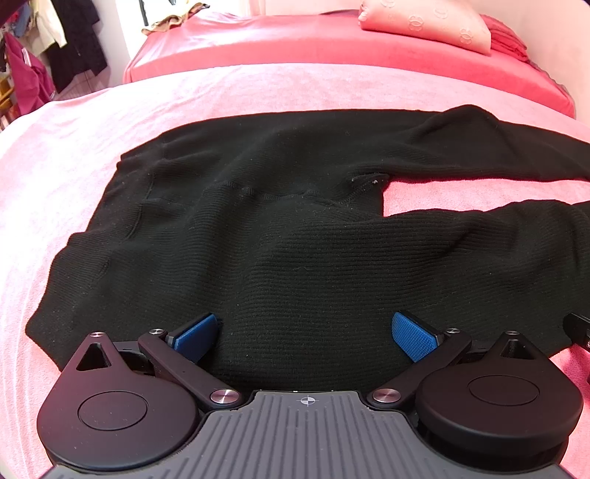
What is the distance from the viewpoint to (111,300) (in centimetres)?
14.6

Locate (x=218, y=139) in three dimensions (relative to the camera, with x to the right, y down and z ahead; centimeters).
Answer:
(-9.1, -11.4, 26.2)

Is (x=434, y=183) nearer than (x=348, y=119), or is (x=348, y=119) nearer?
(x=434, y=183)

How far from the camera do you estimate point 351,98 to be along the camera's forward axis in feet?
1.05

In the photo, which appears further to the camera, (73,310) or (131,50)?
(131,50)

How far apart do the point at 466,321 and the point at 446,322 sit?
0.01 metres

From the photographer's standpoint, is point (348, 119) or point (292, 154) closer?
point (292, 154)

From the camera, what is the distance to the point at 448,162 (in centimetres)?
22.4

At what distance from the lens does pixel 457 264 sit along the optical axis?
0.489ft

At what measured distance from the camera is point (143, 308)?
5.80 inches

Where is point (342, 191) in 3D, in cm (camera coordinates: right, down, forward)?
(2.8, -4.3, 20.3)

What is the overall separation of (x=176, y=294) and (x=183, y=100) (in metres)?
0.33

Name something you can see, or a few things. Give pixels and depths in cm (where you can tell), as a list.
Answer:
- red bed [332,44]: 66.4 cm
- tan cloth [173,20]

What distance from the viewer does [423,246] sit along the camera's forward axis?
5.85 inches

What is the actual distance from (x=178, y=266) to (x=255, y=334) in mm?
74

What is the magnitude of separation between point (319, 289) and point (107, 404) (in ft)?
0.39

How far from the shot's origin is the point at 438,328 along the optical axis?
13.5 cm

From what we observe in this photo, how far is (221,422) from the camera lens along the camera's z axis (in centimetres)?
5.2
